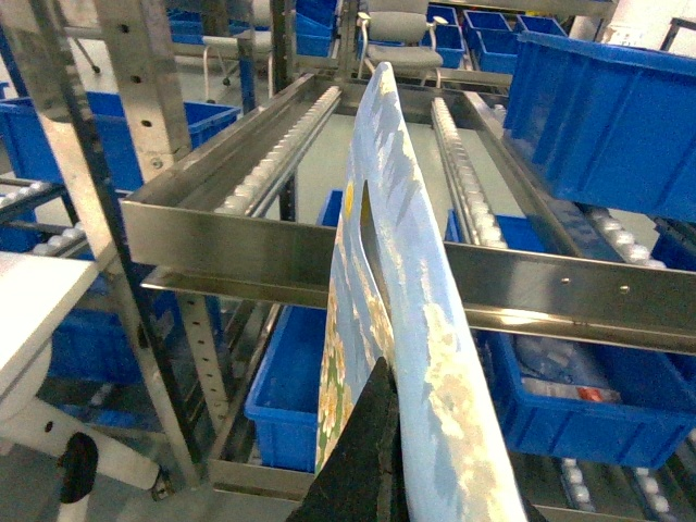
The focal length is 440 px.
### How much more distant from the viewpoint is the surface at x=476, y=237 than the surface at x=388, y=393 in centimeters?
Approximately 49.7 centimeters

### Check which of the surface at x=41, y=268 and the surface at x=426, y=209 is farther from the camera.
The surface at x=41, y=268

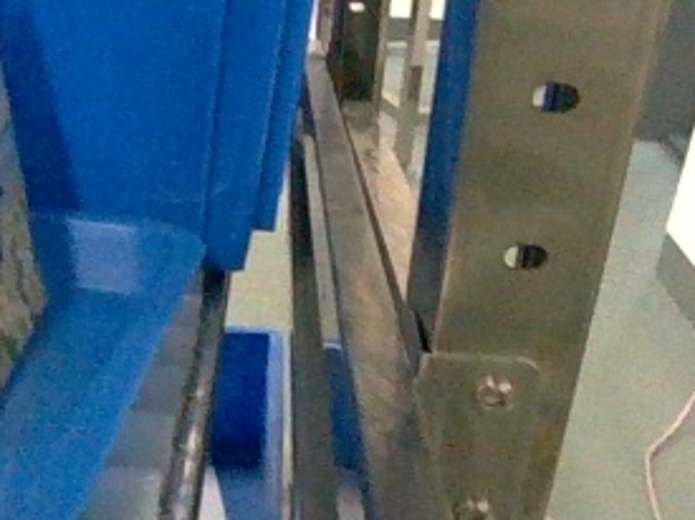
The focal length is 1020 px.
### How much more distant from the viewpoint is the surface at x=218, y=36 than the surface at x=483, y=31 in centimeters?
Approximately 15.2 centimeters

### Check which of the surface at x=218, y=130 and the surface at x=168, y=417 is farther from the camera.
The surface at x=218, y=130

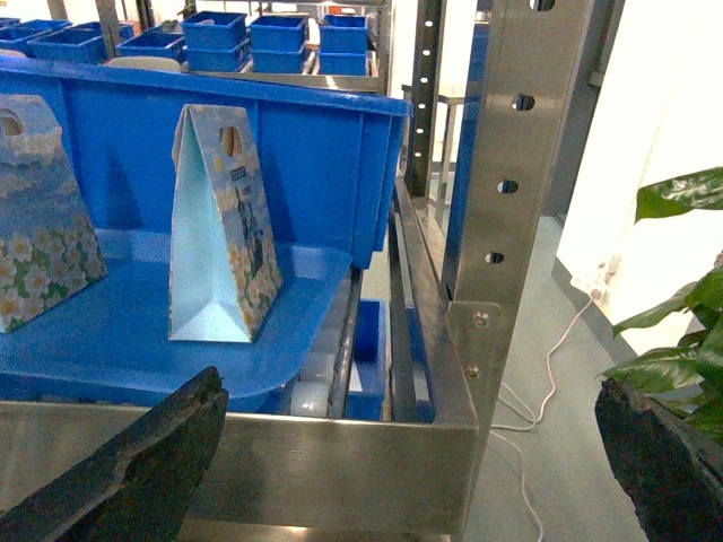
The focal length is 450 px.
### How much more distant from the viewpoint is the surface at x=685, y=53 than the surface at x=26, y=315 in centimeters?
Approximately 97.9 centimeters

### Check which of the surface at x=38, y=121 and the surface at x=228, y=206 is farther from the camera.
The surface at x=38, y=121

